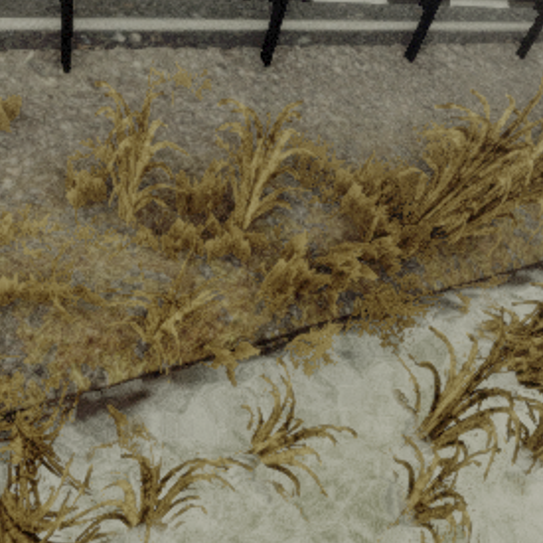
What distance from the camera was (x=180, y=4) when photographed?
6.77 metres

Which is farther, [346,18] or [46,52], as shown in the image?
[346,18]

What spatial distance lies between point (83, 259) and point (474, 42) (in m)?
6.28

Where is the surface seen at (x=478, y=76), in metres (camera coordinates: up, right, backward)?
(2.55, 2.70, -7.84)

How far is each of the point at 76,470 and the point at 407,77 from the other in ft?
18.2

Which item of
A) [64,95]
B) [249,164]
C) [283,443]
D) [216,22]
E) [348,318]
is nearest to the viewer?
[283,443]

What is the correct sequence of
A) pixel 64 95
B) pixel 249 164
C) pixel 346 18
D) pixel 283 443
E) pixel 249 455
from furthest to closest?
pixel 346 18 → pixel 64 95 → pixel 249 164 → pixel 249 455 → pixel 283 443

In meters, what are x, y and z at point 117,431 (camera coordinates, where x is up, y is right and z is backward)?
(-1.02, -0.97, -4.27)

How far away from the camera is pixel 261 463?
14.0 feet

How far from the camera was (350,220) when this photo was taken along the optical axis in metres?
5.59

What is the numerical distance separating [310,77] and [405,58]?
1.54m

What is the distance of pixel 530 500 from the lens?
5.17 m

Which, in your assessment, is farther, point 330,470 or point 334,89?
point 334,89

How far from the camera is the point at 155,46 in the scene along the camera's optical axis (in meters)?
6.39

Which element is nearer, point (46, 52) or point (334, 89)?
point (46, 52)

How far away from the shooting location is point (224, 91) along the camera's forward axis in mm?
6303

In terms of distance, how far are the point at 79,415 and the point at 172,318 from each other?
1062mm

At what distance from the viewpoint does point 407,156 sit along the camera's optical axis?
20.9ft

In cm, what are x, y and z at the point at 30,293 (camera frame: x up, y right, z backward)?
(-12, -147, -410)

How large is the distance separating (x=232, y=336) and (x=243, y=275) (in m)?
0.50

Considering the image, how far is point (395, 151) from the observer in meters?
6.39

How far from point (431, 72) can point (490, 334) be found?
368 centimetres

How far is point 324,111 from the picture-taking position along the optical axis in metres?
6.51
